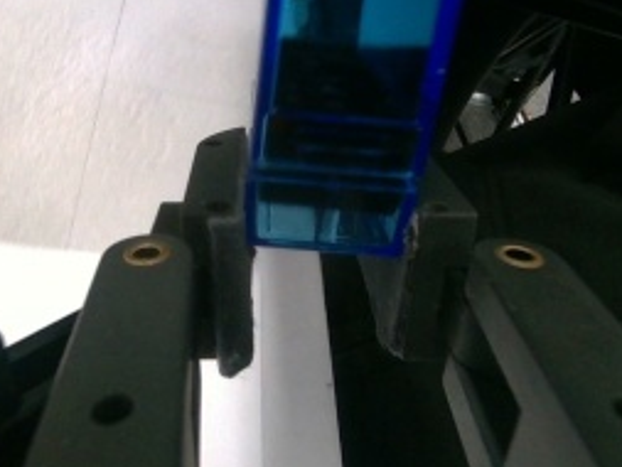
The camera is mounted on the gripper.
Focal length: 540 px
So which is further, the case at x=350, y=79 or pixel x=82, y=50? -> Pixel x=82, y=50.
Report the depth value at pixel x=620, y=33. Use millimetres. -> 344 millimetres.
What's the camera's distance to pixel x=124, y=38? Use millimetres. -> 291 millimetres.
